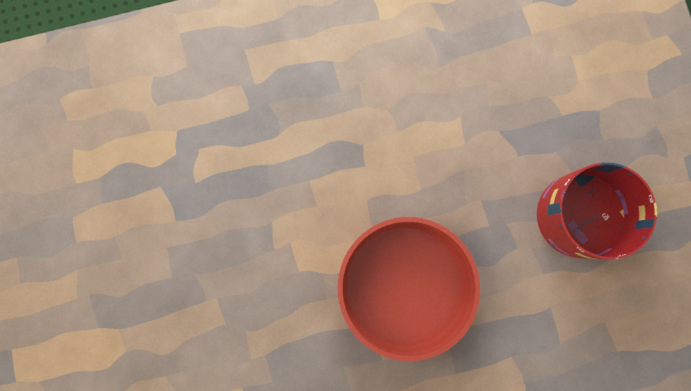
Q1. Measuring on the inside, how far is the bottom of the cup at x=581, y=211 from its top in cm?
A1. 5

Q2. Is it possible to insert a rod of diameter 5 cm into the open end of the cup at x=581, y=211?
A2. Yes

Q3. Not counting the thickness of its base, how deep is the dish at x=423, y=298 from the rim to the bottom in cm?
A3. 3

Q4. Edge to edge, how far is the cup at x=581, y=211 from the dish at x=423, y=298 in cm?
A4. 7

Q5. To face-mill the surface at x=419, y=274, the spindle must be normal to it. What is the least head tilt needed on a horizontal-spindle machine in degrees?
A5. 90

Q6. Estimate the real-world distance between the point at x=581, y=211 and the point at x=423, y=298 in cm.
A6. 15

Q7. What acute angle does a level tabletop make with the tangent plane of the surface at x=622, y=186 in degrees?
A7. 89

